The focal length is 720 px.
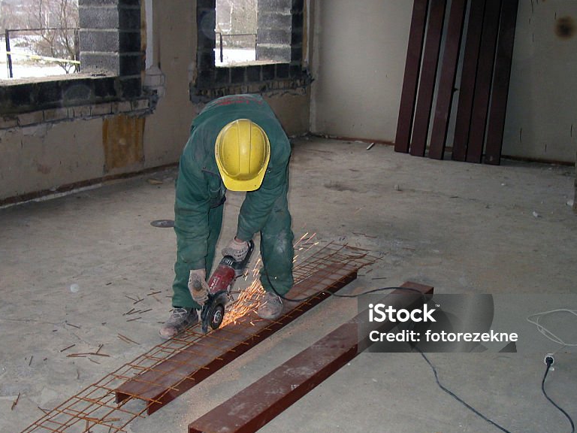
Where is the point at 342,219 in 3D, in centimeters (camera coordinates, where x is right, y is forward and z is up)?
(42, 560, -3)

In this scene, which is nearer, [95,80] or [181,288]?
[181,288]

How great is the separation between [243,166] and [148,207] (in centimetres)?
293

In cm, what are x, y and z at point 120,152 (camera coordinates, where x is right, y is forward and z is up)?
(-153, 659, 58)

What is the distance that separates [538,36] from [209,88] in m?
3.47

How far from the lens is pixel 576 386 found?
10.5ft

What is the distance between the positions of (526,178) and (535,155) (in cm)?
85

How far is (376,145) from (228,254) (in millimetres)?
5600

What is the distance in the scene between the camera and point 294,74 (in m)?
8.71

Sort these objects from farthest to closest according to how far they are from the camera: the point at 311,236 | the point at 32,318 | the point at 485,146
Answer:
the point at 485,146
the point at 311,236
the point at 32,318

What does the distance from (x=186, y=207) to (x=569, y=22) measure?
5.67 m

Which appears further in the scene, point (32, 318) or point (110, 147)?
point (110, 147)

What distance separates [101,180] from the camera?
643 centimetres

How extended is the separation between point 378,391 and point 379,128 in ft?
19.5

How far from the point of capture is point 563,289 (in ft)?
14.0

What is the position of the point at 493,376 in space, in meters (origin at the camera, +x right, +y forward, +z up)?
(0.94, 3.29, -0.73)

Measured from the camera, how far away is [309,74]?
9.03 m

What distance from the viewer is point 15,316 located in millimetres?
3725

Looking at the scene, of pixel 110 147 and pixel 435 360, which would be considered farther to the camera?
pixel 110 147

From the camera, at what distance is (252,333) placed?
3.49 meters

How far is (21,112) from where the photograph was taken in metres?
5.62

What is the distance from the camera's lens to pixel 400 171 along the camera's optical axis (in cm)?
740

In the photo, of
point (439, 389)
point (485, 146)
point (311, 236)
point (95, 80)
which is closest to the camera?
point (439, 389)
